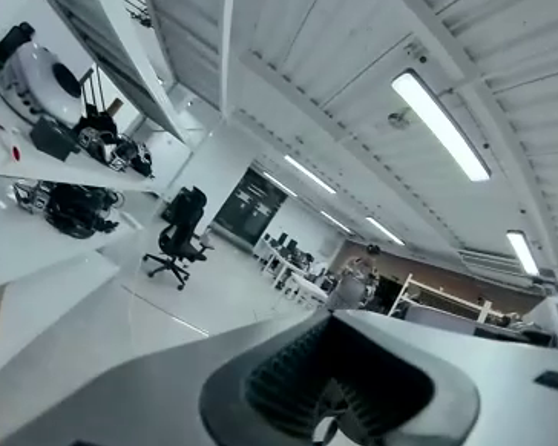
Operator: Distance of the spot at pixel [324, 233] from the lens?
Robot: 4.27 metres
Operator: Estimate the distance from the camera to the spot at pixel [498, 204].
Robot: 2.11 metres
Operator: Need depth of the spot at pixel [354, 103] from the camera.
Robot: 2.40 metres
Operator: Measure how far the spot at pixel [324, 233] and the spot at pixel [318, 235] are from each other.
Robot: 0.12 metres
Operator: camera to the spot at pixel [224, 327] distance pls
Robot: 2.67 metres
